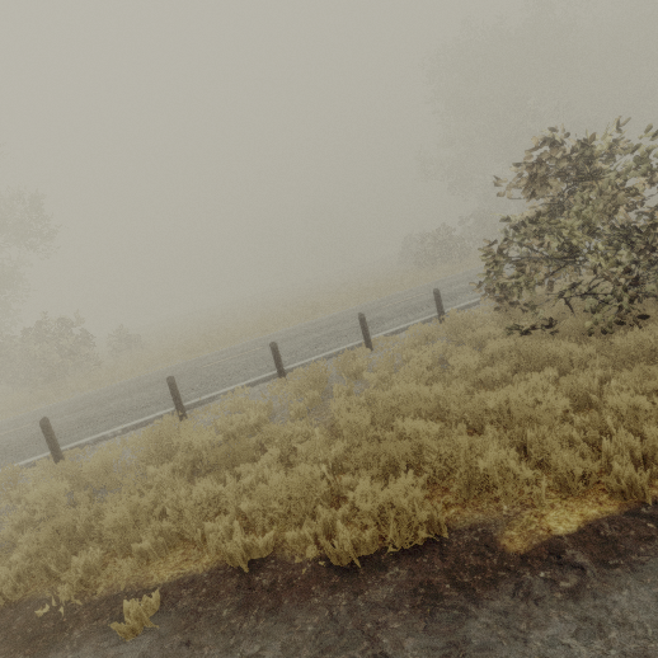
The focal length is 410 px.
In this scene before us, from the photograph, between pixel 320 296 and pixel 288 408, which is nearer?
pixel 288 408

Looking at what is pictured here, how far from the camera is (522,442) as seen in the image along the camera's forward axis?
4.99 metres

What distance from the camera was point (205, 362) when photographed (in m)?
14.3

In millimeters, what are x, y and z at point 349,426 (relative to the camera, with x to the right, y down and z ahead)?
(286, 1440, 5944)

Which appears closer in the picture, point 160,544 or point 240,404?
point 160,544

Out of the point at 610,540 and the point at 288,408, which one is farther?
the point at 288,408

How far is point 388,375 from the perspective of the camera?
324 inches

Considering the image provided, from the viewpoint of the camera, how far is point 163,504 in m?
5.06

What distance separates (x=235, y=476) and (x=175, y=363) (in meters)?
12.3

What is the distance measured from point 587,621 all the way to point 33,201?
1094 inches

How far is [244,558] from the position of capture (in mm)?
4087

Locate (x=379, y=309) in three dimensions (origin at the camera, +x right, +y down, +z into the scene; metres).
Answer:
(1.91, -0.73, 16.19)

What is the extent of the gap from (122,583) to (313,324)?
13.0 m

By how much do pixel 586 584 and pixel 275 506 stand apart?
278 centimetres

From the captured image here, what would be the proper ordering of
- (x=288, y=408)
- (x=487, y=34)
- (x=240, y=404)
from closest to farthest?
(x=288, y=408), (x=240, y=404), (x=487, y=34)

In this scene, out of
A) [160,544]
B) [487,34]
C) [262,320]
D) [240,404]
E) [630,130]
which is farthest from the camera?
[630,130]

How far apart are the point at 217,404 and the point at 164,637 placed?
20.0 ft

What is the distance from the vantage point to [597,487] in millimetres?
4198

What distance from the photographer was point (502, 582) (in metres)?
3.38

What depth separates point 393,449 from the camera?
4.70m

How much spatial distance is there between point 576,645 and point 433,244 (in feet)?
90.4

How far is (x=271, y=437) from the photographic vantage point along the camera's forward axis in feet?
20.4
